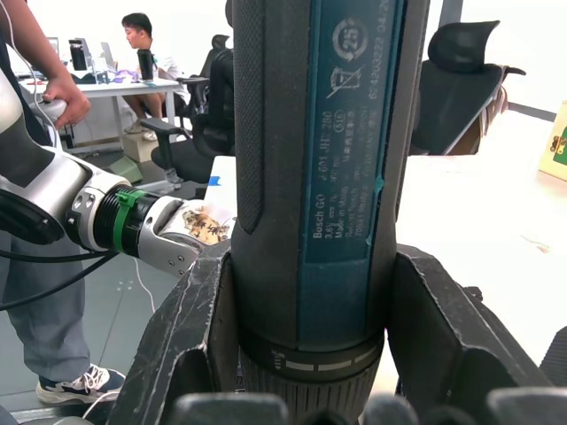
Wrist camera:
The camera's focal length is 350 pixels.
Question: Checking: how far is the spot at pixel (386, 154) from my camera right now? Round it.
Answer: 0.06 m.

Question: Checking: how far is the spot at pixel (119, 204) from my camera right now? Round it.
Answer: 0.27 m.

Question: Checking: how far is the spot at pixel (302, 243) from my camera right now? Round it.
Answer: 0.07 m.

